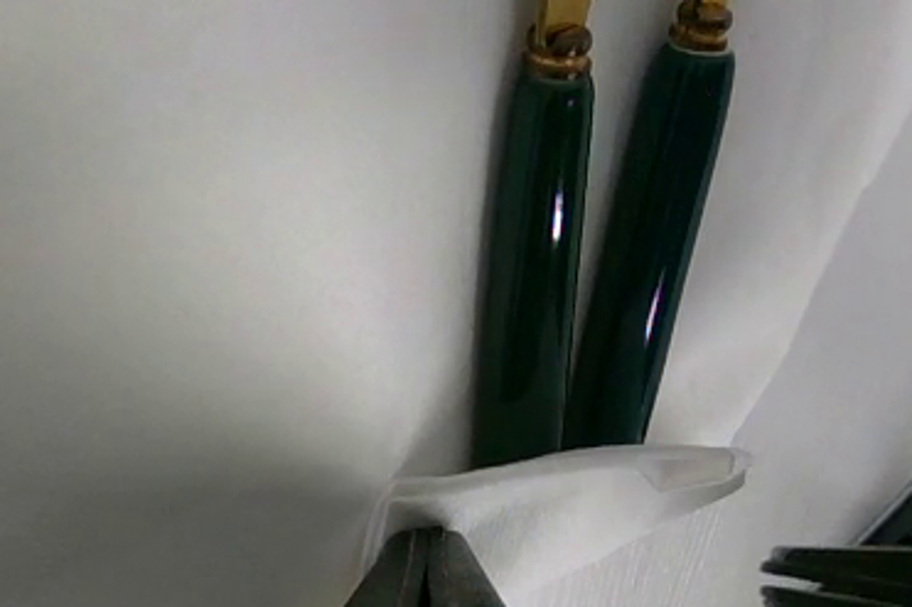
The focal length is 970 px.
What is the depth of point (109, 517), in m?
0.10
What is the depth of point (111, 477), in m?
0.10
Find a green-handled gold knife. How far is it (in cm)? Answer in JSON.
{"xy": [539, 190], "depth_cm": 11.7}
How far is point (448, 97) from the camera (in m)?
0.10
